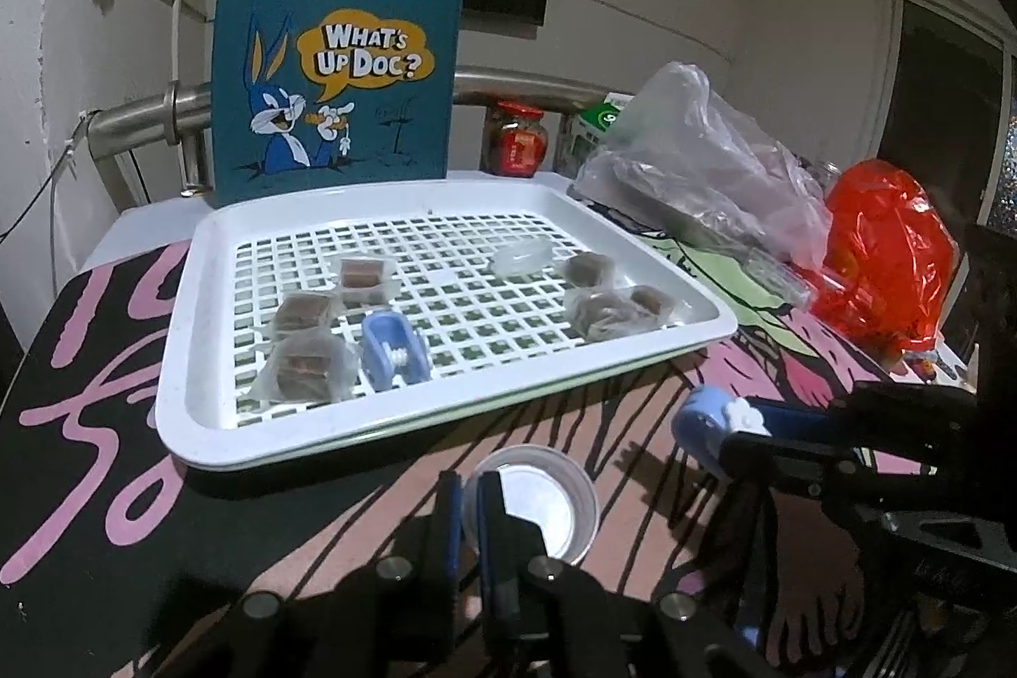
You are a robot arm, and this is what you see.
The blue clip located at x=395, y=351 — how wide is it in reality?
27 mm
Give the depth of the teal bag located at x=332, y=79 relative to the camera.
353 mm
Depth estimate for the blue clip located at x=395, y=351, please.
185 mm
